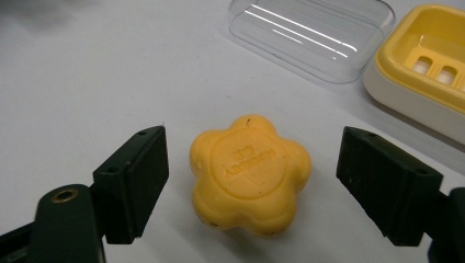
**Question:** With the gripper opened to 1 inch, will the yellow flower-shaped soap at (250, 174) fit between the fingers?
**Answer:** no

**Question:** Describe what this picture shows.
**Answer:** A yellow flower-shaped soap sits on a pale surface between two black gripper fingers, with a clear plastic piece and a yellow and white soap dish behind it.

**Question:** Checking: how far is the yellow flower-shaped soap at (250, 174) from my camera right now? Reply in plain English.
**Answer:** Estimated at 4.4 inches.

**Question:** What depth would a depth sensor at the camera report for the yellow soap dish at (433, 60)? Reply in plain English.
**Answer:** 7.3 inches, roughly.

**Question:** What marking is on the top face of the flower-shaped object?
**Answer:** It has lettering pressed into its surface.

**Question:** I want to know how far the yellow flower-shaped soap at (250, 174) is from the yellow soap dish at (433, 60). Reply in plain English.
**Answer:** My estimate is 7.2 inches.

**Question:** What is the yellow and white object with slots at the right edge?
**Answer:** A soap dish.

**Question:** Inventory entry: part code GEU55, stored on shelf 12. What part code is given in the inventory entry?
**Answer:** The part code is GEU55.

